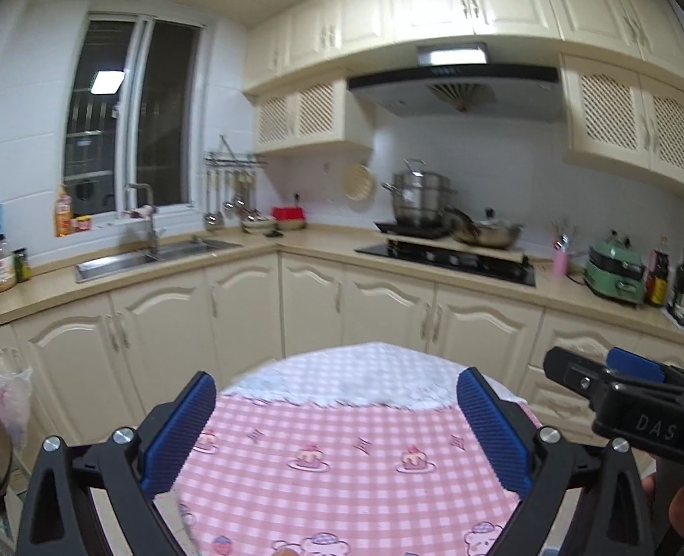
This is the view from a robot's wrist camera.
Q: What's the depth of the spot at (376, 310) in this frame? Use metres.
A: 1.20
Q: From where this photo was taken, how far away is the spot at (308, 229)? Use metres.
A: 2.05
Q: Please report how much more distance separates the camera from the spot at (358, 333) than from the spot at (237, 455). Use metres.
A: 0.95
Q: From where the camera stands, is the spot at (285, 445) or the spot at (413, 215) closer?
A: spot at (285, 445)
Q: Distance of the spot at (441, 101) from the lens? Use metres.
A: 1.19
Q: Kindly provide the distance between the spot at (308, 229) and the spot at (413, 215). Use metres.
A: 0.96
